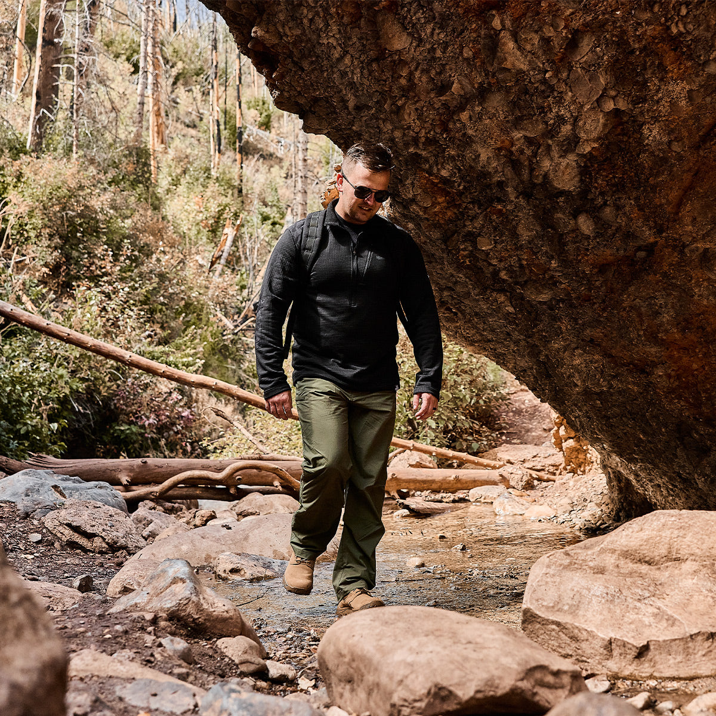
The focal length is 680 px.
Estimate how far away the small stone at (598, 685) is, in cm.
228.5
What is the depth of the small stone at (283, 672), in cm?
244.7
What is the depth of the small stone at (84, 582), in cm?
362.3
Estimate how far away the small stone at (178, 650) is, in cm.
229.5
